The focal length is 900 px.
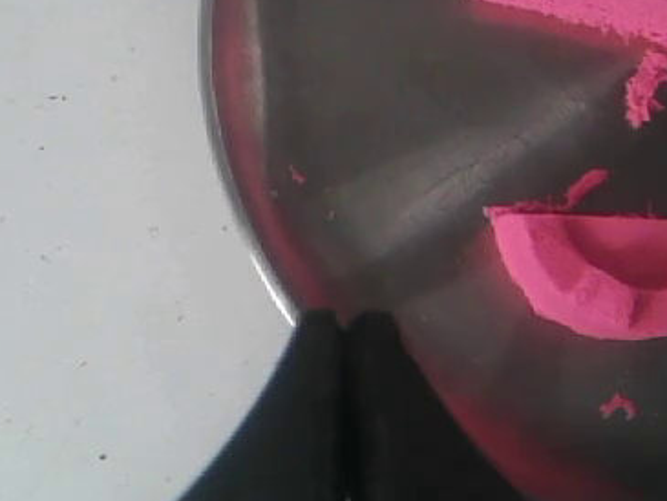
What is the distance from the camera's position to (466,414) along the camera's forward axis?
0.234 meters

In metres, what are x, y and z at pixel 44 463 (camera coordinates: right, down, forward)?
(-0.076, 0.055, 0.247)

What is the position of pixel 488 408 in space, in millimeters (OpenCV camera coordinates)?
(39, 39, 234)

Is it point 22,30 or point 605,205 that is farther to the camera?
point 22,30

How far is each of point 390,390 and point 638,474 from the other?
15.7 centimetres

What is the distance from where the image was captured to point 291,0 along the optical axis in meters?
0.245

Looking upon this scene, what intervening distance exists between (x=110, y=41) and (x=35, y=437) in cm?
11.0

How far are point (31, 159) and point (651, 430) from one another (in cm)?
17.9

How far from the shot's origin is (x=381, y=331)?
110 mm

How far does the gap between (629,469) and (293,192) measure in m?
0.108

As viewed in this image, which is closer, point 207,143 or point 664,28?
point 664,28

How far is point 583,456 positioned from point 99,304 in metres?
0.132

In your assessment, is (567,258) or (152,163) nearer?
(567,258)

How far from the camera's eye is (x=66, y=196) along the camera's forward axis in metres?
0.253

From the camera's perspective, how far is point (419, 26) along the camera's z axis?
239mm

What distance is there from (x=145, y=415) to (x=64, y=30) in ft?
0.364

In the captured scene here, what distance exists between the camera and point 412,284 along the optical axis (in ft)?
0.774

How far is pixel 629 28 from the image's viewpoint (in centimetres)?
22.8

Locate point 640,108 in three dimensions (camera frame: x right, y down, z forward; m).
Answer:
(0.079, -0.037, 0.231)

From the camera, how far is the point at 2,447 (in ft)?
0.812

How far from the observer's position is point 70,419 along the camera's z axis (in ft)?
0.814
